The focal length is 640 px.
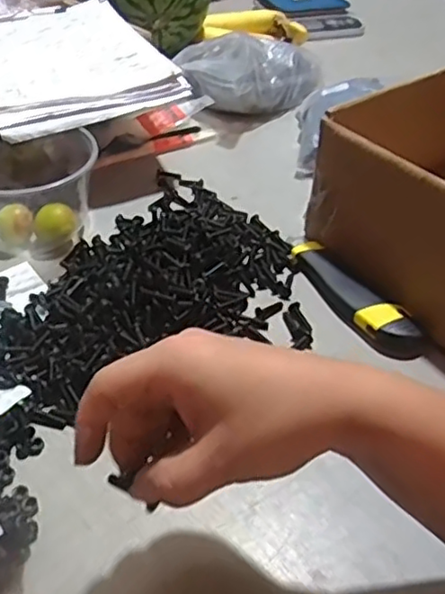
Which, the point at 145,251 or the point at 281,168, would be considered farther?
the point at 281,168

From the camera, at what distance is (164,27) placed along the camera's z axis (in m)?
0.84

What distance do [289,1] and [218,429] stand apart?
0.98 metres

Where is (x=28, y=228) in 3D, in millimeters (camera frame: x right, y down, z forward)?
(-177, -63, 566)

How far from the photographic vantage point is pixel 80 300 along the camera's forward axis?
513 mm

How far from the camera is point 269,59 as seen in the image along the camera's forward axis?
2.578 ft

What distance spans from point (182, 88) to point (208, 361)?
40.7 centimetres

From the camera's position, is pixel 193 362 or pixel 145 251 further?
pixel 145 251

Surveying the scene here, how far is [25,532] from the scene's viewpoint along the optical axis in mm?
391

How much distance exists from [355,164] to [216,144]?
0.871ft

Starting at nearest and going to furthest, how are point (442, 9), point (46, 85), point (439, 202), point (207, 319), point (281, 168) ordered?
point (439, 202) < point (207, 319) < point (46, 85) < point (281, 168) < point (442, 9)

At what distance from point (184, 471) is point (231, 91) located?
1.774 feet

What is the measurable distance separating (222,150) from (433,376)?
36.4cm

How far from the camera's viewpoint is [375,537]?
40.7cm

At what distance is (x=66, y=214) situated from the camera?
57.8 centimetres

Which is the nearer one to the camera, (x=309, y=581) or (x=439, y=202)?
(x=309, y=581)

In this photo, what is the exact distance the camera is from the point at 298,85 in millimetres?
822

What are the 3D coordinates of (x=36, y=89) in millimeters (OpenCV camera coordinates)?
(-186, -206, 600)

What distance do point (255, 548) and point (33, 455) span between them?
0.490 feet

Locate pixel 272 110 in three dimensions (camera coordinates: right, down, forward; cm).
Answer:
(6.6, -24.5, 81.2)

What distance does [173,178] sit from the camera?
682 millimetres

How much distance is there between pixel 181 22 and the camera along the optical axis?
843 mm

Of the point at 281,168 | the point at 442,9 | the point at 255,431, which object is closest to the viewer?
the point at 255,431
